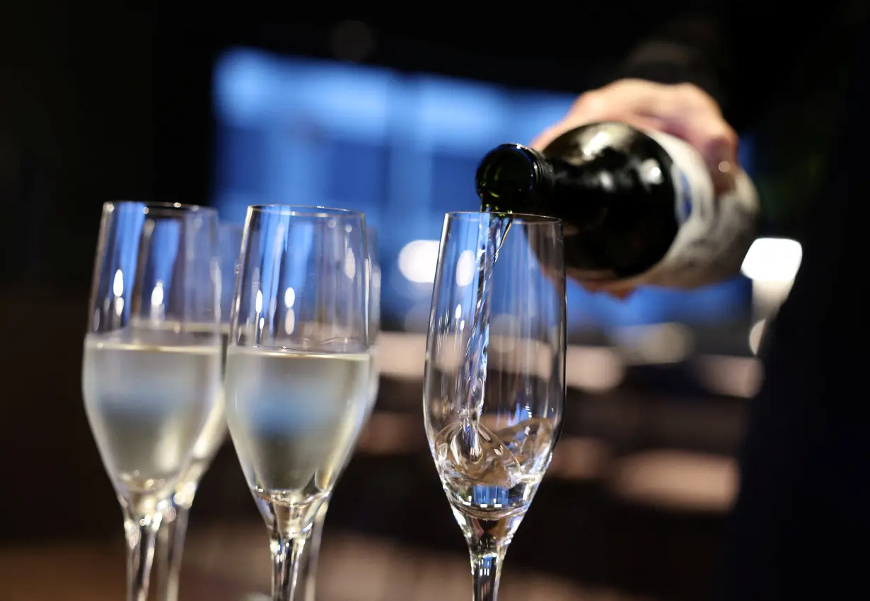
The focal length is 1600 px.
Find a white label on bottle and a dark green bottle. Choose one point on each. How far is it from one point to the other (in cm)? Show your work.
White label on bottle: at (704, 222), depth: about 83.8 cm
Dark green bottle: at (627, 203), depth: about 81.6 cm
Offset across the image: about 4.4 cm
Depth offset = 83.8 - 81.6 = 2.2 cm
Total distance = sqrt(offset across the image^2 + depth offset^2) = sqrt(4.4^2 + 2.2^2) = 4.9 cm
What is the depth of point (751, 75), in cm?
91.7
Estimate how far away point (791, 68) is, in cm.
90.7
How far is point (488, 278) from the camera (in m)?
0.618
